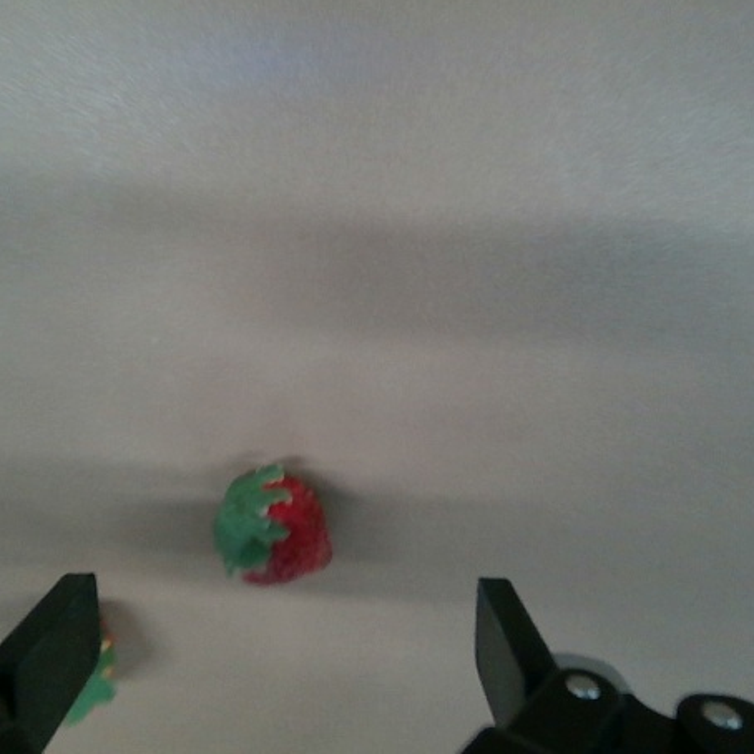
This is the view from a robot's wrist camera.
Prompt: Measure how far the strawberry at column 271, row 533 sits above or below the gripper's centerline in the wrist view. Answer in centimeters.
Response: Roughly 1.1 centimeters up.

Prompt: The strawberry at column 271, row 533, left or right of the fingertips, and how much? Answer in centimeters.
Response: Best guess: 0.7 centimeters to the left.

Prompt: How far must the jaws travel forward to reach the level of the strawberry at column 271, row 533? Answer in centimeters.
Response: Roughly 1.1 centimeters.

